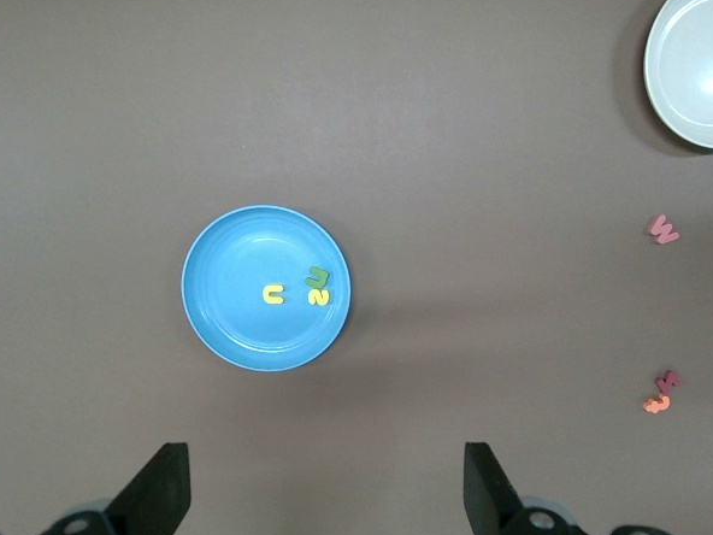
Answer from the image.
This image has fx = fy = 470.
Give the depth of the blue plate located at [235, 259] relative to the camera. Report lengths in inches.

About 22.1 in

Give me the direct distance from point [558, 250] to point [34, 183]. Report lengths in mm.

About 634 mm

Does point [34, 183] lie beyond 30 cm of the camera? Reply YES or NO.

YES

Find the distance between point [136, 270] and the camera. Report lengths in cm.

About 56.9 cm

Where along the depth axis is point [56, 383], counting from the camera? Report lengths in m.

About 0.590 m

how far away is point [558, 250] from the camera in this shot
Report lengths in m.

About 0.563 m

